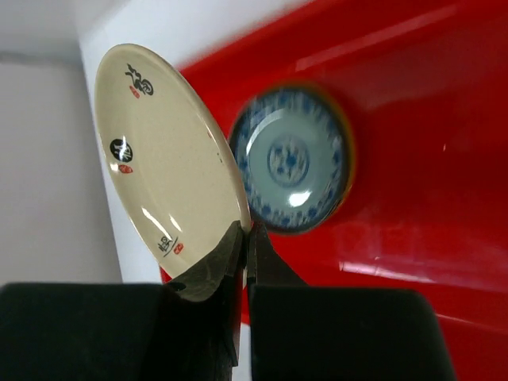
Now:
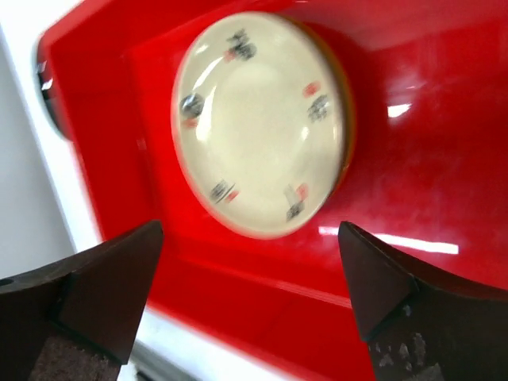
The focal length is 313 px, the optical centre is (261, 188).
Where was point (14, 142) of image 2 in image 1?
[83, 172]
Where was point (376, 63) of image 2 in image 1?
[370, 115]
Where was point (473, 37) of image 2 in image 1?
[429, 100]
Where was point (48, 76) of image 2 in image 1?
hidden
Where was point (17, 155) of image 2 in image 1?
[84, 182]
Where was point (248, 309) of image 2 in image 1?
hidden
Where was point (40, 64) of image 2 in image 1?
hidden
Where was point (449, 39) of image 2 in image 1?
[415, 101]
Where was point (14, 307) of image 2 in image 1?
on the gripper
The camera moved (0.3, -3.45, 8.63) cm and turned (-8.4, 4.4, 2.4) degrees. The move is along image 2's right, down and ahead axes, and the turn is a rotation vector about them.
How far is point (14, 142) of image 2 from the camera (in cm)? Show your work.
In image 1: (83, 172)
Lens distortion: small
Corrected for the turn = (83, 172) rotated by (8.4, -4.4, -2.4) degrees = (45, 132)
Parallax in x = 45 - 14 = 31 px
Pixels from centre = 45 - 261 = -216 px
Depth = (focal length · move right - pixels from centre · move ahead) / parallax = (313 · 0.3 - (-216) · 8.63) / 31 = (93.9 - (-1864.08)) / 31 = 1957.98 / 31 = 63.2 cm
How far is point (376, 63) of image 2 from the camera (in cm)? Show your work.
In image 1: (370, 115)
Lens distortion: small
Corrected for the turn = (370, 115) rotated by (8.4, -4.4, -2.4) degrees = (344, 63)
Parallax in x = 344 - 376 = -32 px
Pixels from centre = 344 - 261 = 83 px
Depth = (focal length · move right - pixels from centre · move ahead) / parallax = (313 · 0.3 - 83 · 8.63) / (-32) = (93.9 - 716.29) / (-32) = -622.39 / (-32) = 19.4 cm
